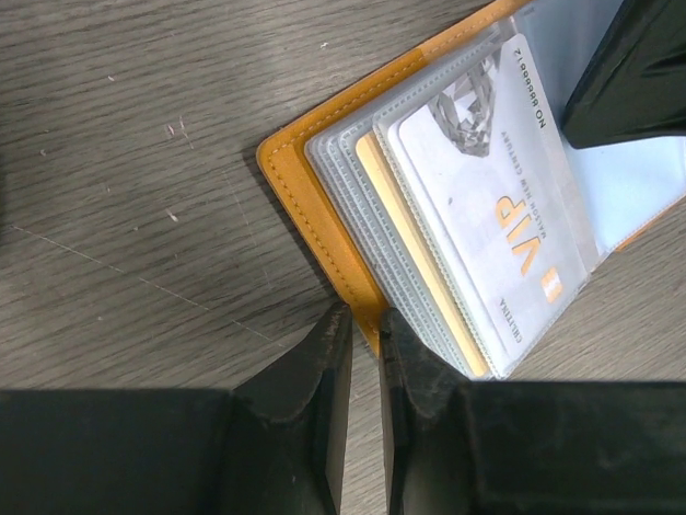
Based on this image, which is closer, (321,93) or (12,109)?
(12,109)

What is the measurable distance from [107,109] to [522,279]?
4.88 inches

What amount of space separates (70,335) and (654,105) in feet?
0.556

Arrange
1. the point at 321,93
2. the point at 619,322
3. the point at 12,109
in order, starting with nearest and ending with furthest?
the point at 12,109 → the point at 321,93 → the point at 619,322

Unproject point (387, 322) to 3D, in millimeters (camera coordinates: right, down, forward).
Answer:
(12, 17, 122)

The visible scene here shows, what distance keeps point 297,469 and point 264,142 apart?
0.303 feet

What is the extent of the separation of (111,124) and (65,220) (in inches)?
1.04

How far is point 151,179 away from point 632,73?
12.8cm

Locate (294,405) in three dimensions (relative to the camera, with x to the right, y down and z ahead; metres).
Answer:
(-0.007, 0.022, 0.070)

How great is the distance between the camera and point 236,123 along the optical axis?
12.7cm

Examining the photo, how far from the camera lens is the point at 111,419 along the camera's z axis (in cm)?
3.3

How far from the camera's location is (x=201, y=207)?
0.425 ft

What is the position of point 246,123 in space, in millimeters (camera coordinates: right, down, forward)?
(-25, -36, 128)

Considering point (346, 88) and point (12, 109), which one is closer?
point (12, 109)

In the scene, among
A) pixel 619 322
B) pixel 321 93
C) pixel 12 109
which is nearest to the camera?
pixel 12 109

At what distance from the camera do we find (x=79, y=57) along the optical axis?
112mm

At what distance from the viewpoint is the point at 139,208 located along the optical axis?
12.5cm

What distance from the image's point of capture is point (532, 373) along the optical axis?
0.187 m

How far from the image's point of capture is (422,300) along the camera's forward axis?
0.445ft

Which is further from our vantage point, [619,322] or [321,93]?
[619,322]

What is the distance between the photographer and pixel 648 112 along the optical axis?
0.418 feet

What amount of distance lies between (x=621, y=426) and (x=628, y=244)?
0.607 ft

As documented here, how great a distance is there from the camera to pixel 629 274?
191 millimetres
